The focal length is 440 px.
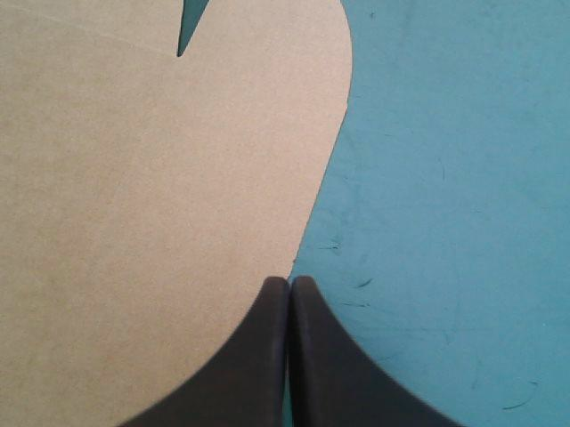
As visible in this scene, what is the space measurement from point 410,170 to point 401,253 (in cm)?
4.5

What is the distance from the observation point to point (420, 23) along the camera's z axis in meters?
0.26

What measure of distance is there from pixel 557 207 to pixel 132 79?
0.24 metres

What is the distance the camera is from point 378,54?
10.03 inches

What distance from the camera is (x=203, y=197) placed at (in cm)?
23.2

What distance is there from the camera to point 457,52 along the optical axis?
0.25 meters

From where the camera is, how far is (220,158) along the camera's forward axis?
238mm

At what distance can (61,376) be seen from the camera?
210mm

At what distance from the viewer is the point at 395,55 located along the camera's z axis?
25.4 cm

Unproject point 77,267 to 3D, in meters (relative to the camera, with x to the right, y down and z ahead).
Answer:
(-0.104, 0.038, 0.224)

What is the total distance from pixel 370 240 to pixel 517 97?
11.6cm

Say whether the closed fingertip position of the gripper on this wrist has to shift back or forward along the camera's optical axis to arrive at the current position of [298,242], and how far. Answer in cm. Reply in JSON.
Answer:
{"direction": "forward", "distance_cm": 10.3}

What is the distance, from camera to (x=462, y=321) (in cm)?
21.4

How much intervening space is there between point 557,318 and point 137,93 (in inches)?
9.71

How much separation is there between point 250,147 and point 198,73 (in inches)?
2.17

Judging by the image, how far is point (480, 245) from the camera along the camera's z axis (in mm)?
223

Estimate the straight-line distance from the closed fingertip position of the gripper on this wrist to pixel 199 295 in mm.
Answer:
107

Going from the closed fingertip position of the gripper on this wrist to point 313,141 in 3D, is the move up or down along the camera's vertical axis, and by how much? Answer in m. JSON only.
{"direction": "up", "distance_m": 0.060}

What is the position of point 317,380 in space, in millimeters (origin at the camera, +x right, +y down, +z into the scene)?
(5, 31, 72)

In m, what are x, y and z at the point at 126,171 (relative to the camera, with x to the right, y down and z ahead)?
(-0.084, -0.012, 0.237)

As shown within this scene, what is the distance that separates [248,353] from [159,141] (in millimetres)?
182

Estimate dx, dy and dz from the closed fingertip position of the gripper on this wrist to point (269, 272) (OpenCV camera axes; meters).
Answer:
(-0.009, 0.008, 0.099)
